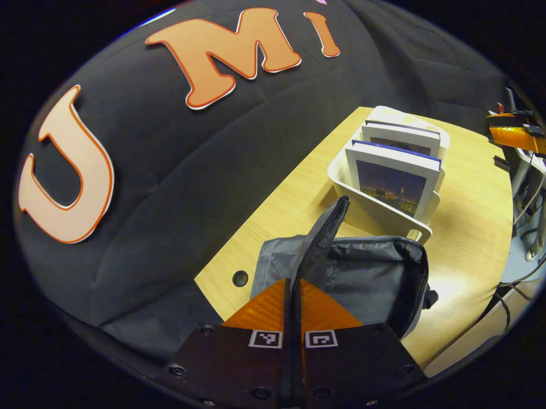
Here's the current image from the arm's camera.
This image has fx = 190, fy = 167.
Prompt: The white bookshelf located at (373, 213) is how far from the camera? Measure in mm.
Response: 293 millimetres

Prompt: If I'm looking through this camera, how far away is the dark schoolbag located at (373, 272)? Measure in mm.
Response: 296 millimetres

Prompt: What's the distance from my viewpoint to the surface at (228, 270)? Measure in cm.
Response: 47.9 centimetres

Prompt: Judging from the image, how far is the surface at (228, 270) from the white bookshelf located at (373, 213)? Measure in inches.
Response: 16.2 inches

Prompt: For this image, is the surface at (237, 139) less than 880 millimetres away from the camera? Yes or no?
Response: Yes

